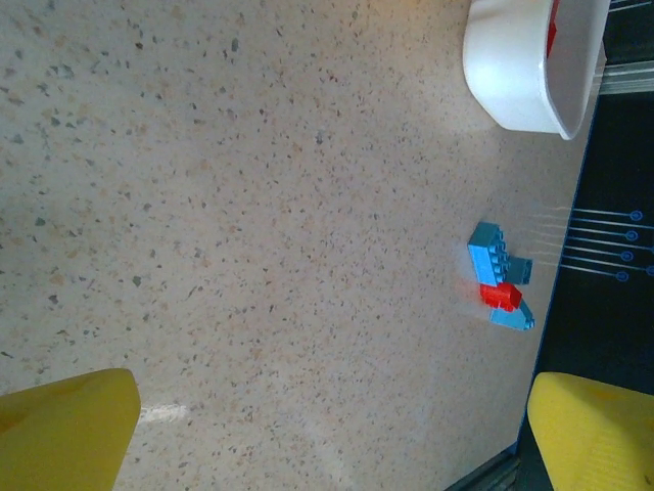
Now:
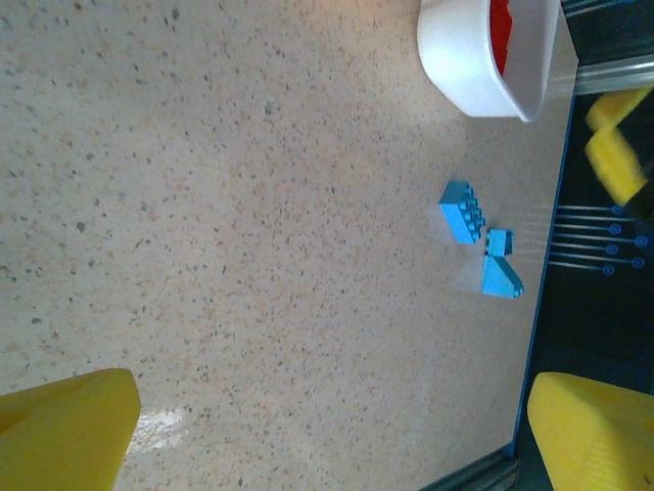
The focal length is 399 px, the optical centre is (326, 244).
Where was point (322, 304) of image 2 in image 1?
[359, 331]
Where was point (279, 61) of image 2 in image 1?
[332, 87]
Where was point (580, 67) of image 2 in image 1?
[608, 65]
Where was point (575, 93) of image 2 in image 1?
[600, 93]
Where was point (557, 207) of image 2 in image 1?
[574, 210]
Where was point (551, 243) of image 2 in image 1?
[565, 247]
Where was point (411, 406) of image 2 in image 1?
[431, 420]
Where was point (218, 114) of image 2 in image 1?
[271, 148]
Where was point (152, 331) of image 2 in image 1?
[202, 379]
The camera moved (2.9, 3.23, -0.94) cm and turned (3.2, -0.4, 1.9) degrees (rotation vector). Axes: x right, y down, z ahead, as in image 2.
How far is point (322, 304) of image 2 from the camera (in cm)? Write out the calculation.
Same point in image 1: (359, 331)
Lens distortion: small
Without the rotation = (359, 331) rotated by (-3.2, 0.4, -1.9) degrees = (366, 354)
Parallax in y = 354 - 304 = 50 px
Pixels from centre = 354 - 244 = 110 px
Depth = (focal length * move down - pixels from centre * move ahead) / parallax = (399 * 3.23 - 110 * (-0.94)) / 50 = (1288.77 - (-103.4)) / 50 = 1392.17 / 50 = 27.8 cm
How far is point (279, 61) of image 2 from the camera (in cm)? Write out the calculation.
Same point in image 1: (332, 87)
Lens distortion: small
Without the rotation = (332, 87) rotated by (-3.2, 0.4, -1.9) degrees = (330, 112)
Parallax in x = 330 - 279 = 51 px
Pixels from centre = 330 - 326 = 4 px
Depth = (focal length * move right - pixels from centre * move ahead) / parallax = (399 * 2.9 - 4 * (-0.94)) / 51 = (1157.1 - (-3.76)) / 51 = 1160.86 / 51 = 22.8 cm
